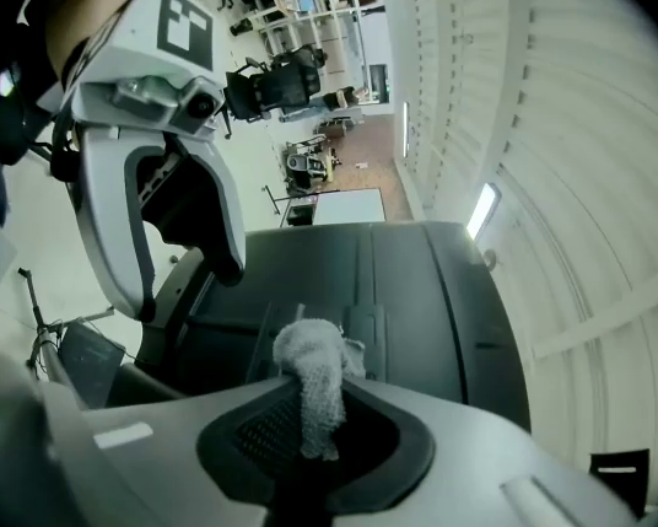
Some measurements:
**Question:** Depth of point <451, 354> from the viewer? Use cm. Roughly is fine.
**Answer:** 20 centimeters.

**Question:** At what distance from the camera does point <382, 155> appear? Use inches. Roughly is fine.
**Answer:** 187 inches.

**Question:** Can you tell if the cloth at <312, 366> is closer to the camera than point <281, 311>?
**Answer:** Yep.

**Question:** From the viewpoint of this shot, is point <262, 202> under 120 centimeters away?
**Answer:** Nope.

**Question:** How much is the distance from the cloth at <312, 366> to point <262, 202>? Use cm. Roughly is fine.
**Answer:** 297 centimeters.

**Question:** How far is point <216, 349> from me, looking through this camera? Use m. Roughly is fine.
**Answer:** 0.25 meters.

